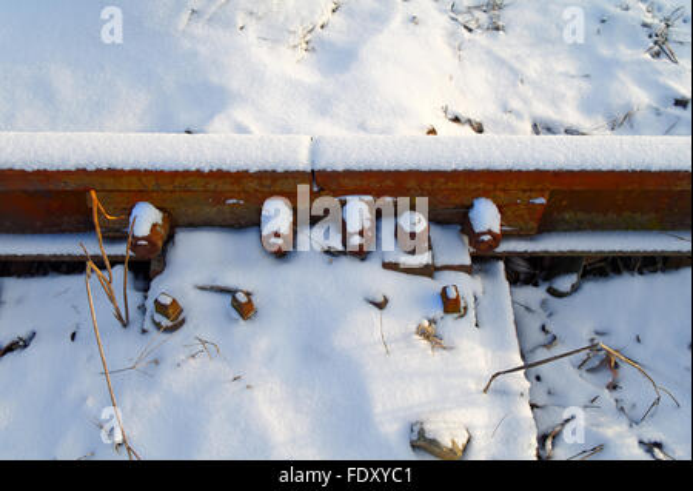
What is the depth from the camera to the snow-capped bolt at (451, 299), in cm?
87.0
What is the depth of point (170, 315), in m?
0.846
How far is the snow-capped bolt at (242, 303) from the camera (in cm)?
85.0
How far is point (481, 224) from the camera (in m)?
0.897
